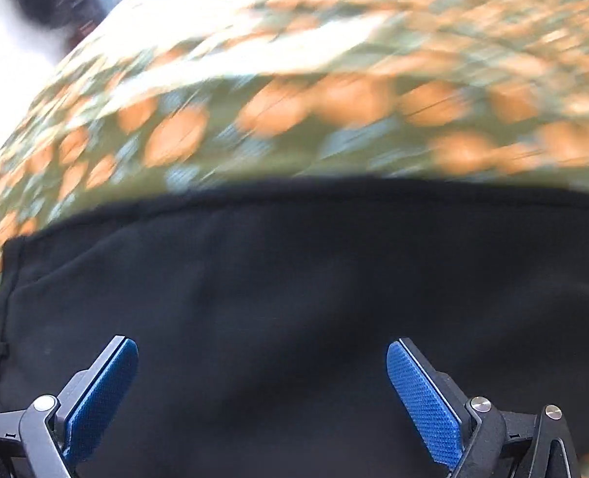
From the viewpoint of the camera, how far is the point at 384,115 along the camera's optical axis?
0.168m

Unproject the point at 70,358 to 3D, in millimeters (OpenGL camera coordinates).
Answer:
(-122, -66, -122)

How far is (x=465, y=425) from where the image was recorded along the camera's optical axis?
0.059 meters

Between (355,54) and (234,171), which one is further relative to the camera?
(355,54)

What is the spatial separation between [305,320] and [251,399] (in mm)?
41

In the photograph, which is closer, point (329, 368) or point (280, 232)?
point (329, 368)

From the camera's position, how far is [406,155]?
0.159 meters

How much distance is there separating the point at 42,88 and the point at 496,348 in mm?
711

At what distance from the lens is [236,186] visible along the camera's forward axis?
0.162m

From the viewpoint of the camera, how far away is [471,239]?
0.134 meters

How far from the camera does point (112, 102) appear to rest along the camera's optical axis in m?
0.212

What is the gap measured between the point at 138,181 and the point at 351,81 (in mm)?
155

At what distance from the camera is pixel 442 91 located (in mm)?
170

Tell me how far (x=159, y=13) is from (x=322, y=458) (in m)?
0.589

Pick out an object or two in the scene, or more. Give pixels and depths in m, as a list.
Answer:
- green bedspread (313, 135): 0.169 m

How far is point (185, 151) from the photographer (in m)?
0.177

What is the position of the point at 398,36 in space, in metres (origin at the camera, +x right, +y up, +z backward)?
(0.100, 0.184, -0.218)

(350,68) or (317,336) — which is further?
(350,68)
